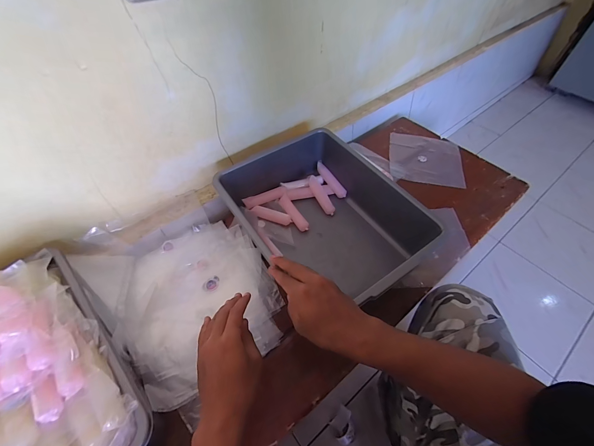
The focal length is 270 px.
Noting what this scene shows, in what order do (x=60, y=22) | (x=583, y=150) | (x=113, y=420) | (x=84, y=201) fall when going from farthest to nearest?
(x=583, y=150) → (x=84, y=201) → (x=60, y=22) → (x=113, y=420)

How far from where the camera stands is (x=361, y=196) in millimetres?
646

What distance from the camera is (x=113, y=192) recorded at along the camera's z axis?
1.754ft

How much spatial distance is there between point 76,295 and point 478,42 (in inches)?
60.08

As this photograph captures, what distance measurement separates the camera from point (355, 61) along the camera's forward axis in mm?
733

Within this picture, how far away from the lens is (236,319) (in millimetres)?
376

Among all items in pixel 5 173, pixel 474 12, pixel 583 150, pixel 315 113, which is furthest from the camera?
pixel 583 150

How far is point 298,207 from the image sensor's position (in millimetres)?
664

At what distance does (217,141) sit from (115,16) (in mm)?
261

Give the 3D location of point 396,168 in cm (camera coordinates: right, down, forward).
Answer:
(27.5, -14.9, 75.2)

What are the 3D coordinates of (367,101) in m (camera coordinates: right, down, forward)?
(0.225, -0.387, 0.874)

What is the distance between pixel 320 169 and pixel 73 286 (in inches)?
21.69

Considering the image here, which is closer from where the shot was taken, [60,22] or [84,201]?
[60,22]

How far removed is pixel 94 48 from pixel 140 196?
0.883ft

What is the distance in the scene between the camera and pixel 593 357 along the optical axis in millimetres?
760

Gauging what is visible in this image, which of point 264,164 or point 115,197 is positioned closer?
point 115,197

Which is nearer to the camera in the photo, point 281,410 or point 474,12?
point 281,410

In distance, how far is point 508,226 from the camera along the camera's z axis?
982 millimetres

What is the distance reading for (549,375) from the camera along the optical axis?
2.346ft

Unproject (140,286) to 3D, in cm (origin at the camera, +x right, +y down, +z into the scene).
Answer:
(-29.8, 12.2, 52.2)

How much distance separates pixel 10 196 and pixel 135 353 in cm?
32.2

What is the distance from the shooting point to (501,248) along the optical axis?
941 mm

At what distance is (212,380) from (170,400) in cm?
16.9
